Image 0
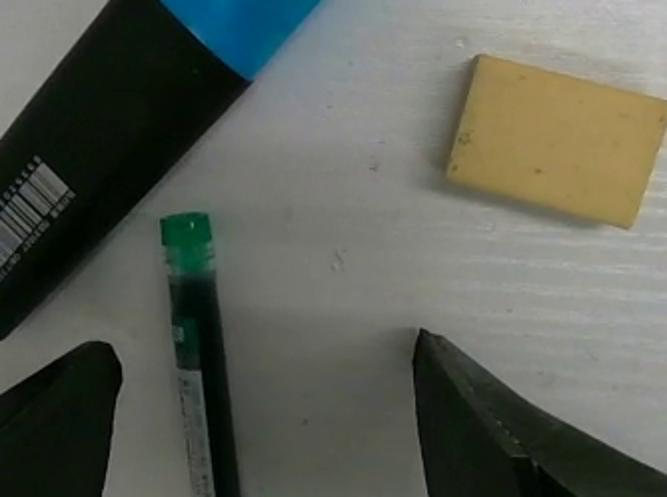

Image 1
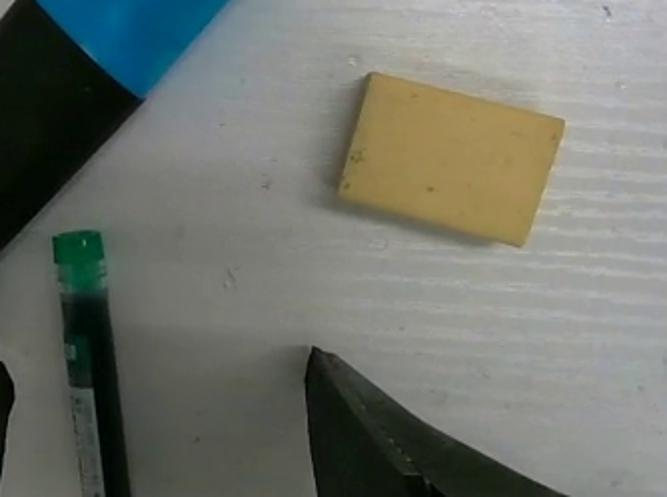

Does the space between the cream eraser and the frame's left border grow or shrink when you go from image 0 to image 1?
shrink
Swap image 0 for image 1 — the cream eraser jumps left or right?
left
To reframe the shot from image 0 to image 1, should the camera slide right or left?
right
